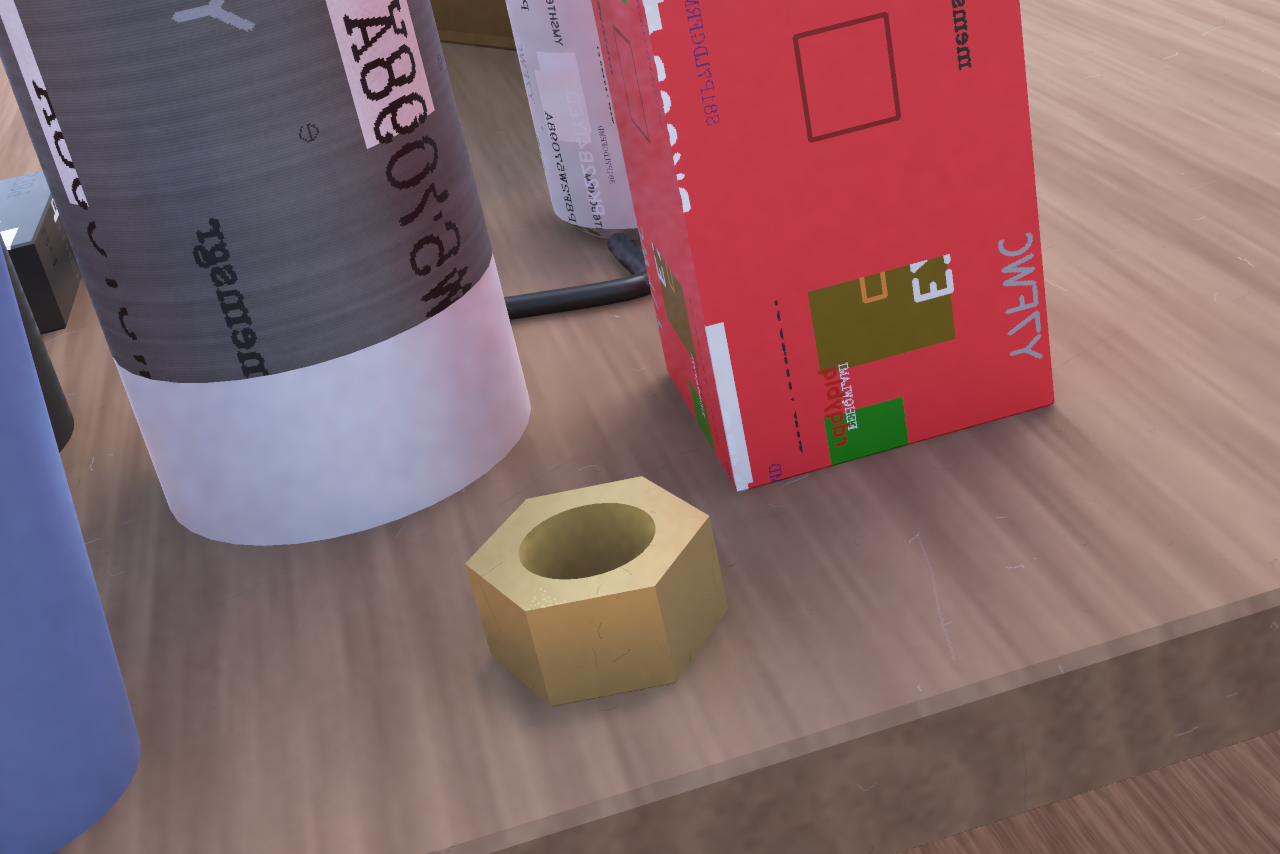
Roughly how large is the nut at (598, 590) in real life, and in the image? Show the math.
Real size ~ 4.4 cm
Endpoints: (480, 614), (719, 567)
Apparent size = sqrt((719 - 480)**2 + (614 - 567)**2) = 244 px
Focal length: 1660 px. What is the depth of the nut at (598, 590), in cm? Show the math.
Distance = focal length * real size / apparent size = 1660 * 4.4 / 244 = 29.9 cm
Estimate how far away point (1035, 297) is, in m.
0.336
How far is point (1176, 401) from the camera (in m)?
0.340
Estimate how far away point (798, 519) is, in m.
0.327
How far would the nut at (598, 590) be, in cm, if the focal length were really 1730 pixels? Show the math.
Distance = focal length * real size / apparent size = 1730 * 4.4 / 244 = 31.2 cm
